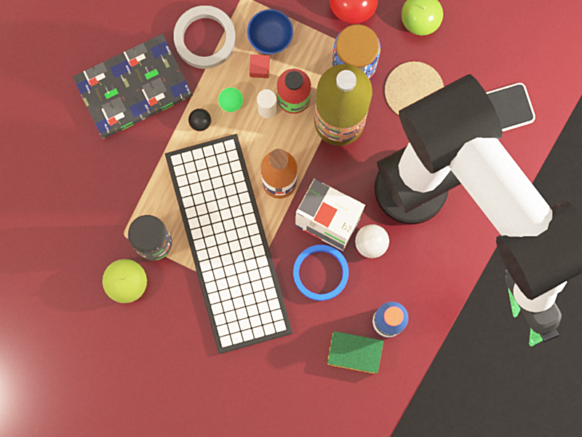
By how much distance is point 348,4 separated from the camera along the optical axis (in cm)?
248.2

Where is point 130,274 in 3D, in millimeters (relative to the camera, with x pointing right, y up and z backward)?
(-268, -94, -2425)

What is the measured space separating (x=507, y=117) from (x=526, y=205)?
645mm

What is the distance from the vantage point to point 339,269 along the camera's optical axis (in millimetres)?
2493

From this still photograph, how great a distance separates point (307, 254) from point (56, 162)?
464 millimetres

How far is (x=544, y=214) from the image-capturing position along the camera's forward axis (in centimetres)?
190.7

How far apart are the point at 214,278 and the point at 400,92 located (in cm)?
45.8

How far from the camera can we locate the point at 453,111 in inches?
73.98

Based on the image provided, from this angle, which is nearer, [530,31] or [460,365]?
[530,31]

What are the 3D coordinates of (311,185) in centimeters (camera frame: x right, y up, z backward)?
(3.3, 5.3, -233.9)

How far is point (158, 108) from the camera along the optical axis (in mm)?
2510

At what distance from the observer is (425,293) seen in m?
2.49

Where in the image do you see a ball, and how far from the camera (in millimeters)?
(199, 119), 2488 millimeters

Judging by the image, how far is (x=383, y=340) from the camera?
2.48 m

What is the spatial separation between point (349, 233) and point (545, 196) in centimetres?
115.6

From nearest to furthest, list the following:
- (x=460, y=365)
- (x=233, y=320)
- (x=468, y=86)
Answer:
(x=468, y=86) → (x=233, y=320) → (x=460, y=365)

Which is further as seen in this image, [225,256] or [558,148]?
[558,148]

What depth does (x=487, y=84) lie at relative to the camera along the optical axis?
253.7cm
